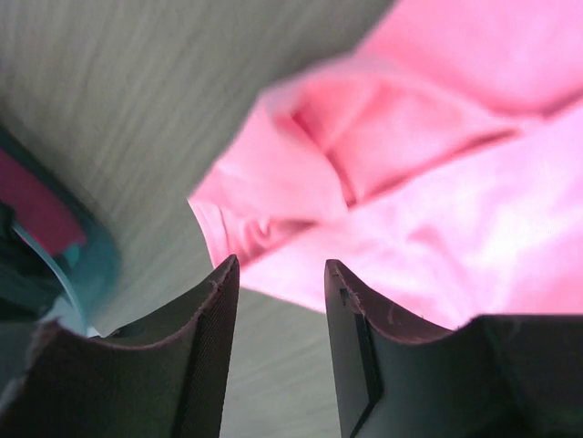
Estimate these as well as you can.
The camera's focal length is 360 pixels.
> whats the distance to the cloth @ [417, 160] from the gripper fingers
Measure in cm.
About 10.3 cm.
